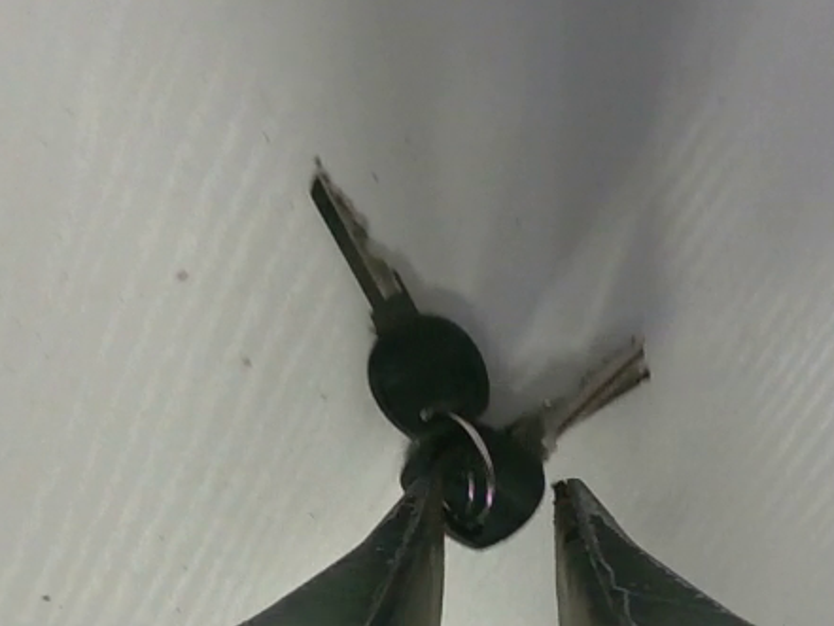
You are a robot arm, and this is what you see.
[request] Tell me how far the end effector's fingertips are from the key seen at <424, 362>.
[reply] 3.0cm
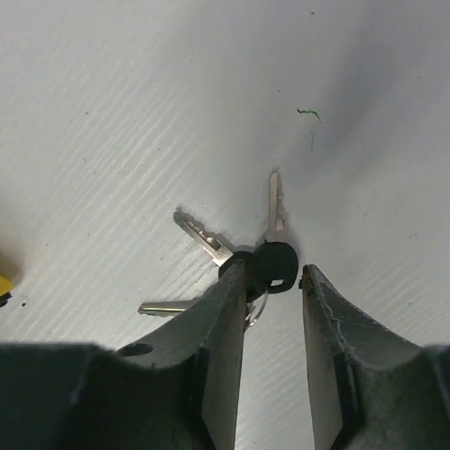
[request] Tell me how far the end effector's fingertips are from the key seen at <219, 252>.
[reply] 4.6cm
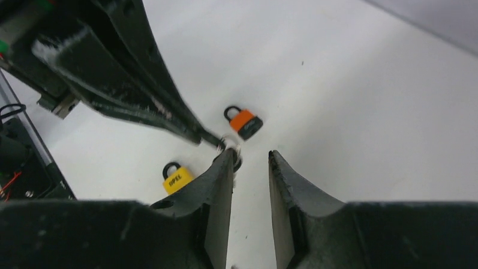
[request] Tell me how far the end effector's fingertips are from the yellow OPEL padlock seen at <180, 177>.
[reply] 28.6cm
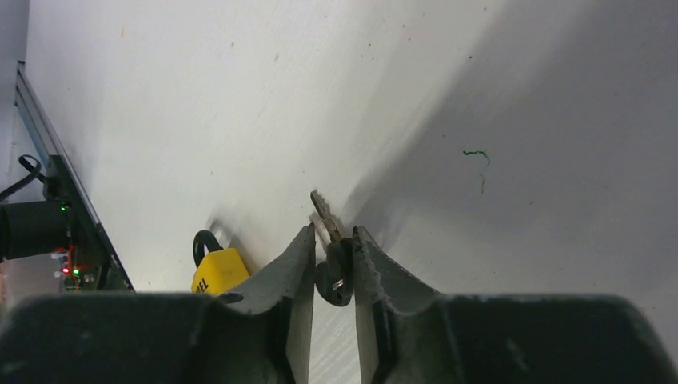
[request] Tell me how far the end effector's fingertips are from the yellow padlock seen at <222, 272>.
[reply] 9.6cm
